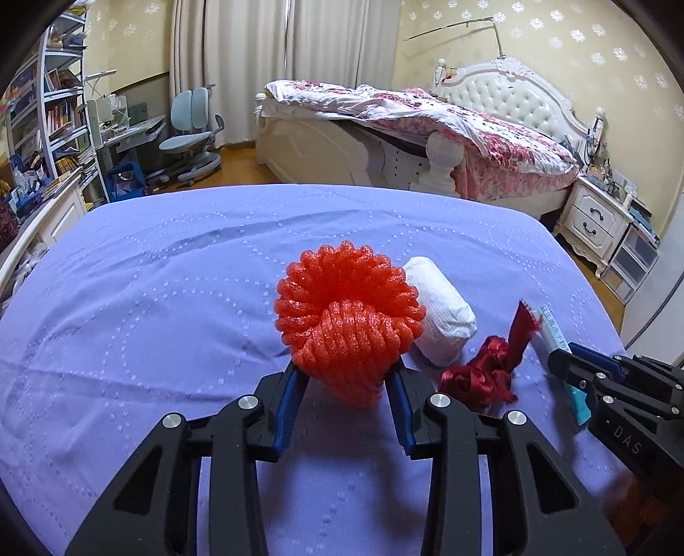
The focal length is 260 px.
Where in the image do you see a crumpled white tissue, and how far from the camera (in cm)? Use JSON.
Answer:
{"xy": [440, 312], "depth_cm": 13.7}

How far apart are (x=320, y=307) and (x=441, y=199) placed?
0.276 meters

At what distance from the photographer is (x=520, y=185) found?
0.838m

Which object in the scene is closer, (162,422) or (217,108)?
(162,422)

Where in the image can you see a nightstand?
(599,218)

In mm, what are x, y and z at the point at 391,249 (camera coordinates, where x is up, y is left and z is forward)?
(34, -42, 228)

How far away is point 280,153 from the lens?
5.108 feet

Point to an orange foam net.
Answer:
(346, 308)

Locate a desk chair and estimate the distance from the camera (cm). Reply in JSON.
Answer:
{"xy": [193, 128], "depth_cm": 166.7}

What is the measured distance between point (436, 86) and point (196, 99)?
8.158ft

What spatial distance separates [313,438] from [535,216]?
1614 millimetres

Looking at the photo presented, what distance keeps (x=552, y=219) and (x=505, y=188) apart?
1.239 m

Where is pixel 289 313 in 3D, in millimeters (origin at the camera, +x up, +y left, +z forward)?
(-10, 21, 102)

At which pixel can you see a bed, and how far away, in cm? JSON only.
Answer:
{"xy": [428, 128], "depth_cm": 49.5}

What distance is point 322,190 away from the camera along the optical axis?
0.302 m

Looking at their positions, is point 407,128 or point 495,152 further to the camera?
point 495,152

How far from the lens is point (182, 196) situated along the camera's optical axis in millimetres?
296

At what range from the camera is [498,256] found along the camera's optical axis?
23.2 centimetres

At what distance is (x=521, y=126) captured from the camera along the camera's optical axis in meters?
1.291

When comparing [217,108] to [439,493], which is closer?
[439,493]

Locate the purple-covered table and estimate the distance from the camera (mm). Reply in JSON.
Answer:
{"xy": [171, 300], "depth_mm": 169}

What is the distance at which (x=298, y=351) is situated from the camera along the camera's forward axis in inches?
3.79

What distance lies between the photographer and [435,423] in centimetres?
6.9
